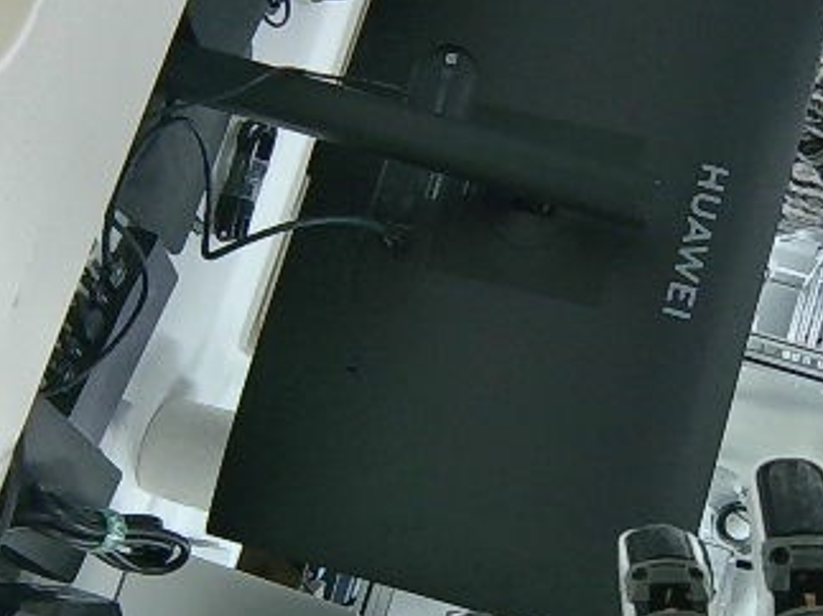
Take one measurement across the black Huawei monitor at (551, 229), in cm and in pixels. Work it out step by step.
True span ~ 31.6 cm
Endpoints: (312, 164), (757, 285)
Span in the image = sqrt((757 - 312)**2 + (285 - 164)**2) = 461 px
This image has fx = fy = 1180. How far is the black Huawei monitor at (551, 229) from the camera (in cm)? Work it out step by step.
Depth = focal length * true span / span in the image = 1180 * 31.6 / 461 = 80.9 cm
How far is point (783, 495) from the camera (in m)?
0.28
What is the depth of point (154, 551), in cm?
74.9
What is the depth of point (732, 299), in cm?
75.9
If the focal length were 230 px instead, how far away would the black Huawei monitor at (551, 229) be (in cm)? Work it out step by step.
Depth = focal length * true span / span in the image = 230 * 31.6 / 461 = 15.8 cm
